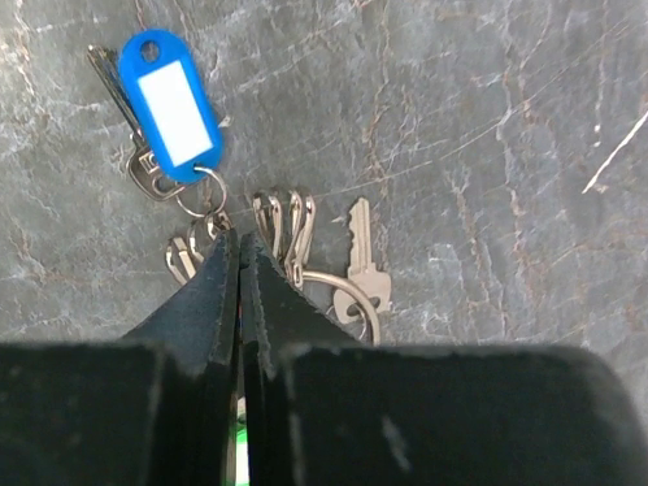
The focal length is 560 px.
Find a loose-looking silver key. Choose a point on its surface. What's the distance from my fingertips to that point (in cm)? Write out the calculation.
Where the fingertips would meet: at (239, 239), depth: about 15.0 cm
Loose-looking silver key: at (157, 186), depth: about 18.1 cm
Ahead = object depth - fingertip depth = 18.1 - 15.0 = 3.1 cm
Right of the fingertips: about -2.7 cm
Down from the fingertips: about -1.3 cm
Total distance = sqrt(ahead^2 + right^2 + down^2) = sqrt(3.1^2 + (-2.7)^2 + (-1.3)^2) = 4.3 cm
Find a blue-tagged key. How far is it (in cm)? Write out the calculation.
Pixel: (161, 83)
Opposite edges: (140, 32), (201, 177)
Size in pixels = sqrt((201 - 140)^2 + (177 - 32)^2) = 157 px
Real size: about 4.8 cm
Depth = focal length * real size / size in pixels = 560 * 4.8 / 157 = 17.1 cm
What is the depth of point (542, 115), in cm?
21.1
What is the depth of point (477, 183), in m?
0.21
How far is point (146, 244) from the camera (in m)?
0.19
